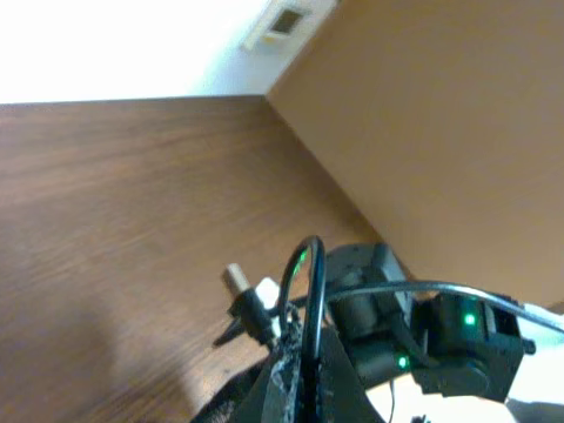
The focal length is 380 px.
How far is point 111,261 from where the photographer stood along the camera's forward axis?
478 mm

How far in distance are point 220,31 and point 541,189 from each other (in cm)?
70.4

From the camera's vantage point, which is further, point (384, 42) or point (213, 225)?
point (384, 42)

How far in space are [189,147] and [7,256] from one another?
349 mm

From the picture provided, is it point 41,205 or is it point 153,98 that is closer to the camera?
point 41,205

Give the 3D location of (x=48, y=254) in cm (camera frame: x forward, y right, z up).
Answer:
(44.0, -25.4, -4.7)

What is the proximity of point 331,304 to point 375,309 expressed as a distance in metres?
0.03

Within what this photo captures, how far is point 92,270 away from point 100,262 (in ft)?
0.05

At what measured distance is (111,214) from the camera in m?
0.52

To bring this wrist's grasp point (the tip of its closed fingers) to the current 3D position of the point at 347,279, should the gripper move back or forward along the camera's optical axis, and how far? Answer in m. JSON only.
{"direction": "forward", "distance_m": 0.194}

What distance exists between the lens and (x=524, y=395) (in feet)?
0.89

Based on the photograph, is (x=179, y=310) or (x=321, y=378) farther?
(x=179, y=310)

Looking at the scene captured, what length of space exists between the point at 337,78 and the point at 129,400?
77.7 centimetres

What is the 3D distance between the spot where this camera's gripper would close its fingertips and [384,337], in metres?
0.22

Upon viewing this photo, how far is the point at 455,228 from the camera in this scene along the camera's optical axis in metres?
0.86

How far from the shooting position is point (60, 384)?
373 millimetres

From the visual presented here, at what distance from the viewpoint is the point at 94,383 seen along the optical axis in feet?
1.28

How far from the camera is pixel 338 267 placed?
0.31 m

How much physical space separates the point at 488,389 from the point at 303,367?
269 millimetres

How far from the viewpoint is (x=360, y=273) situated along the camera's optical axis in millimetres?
290

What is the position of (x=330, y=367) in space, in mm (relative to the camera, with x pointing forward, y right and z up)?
(71, 9, -29)

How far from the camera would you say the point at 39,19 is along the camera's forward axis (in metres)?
0.46

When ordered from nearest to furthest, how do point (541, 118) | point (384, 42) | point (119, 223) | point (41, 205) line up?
point (41, 205)
point (119, 223)
point (541, 118)
point (384, 42)

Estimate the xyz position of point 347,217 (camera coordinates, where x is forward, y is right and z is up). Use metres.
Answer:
(0.901, 0.157, -0.015)

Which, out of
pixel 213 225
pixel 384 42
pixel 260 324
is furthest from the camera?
pixel 384 42

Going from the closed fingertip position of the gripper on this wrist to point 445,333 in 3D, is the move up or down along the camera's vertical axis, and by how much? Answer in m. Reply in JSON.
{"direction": "down", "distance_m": 0.059}

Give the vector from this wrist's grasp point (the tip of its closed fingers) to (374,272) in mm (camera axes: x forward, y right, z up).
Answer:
(190, 62, -12)
